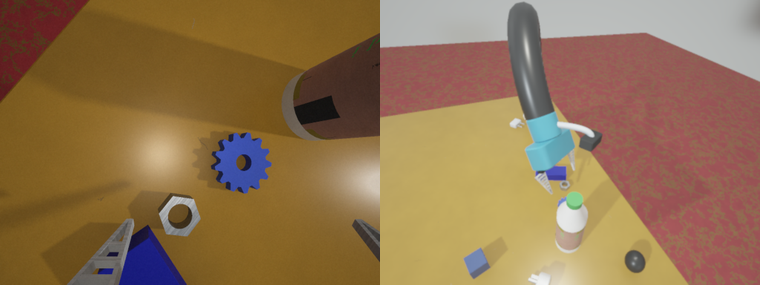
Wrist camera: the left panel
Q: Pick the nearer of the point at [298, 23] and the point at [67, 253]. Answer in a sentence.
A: That's the point at [67, 253].
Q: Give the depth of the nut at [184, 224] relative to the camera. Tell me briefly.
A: Roughly 15.7 cm.
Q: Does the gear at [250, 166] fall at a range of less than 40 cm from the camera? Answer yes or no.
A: yes
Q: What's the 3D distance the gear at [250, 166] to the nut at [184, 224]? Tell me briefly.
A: About 6.5 cm apart.
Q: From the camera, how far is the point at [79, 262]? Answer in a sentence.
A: It's 15.0 cm away.
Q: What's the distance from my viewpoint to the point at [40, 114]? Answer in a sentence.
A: That's 14.9 cm.
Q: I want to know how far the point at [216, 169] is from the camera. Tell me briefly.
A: Estimated at 16.2 cm.
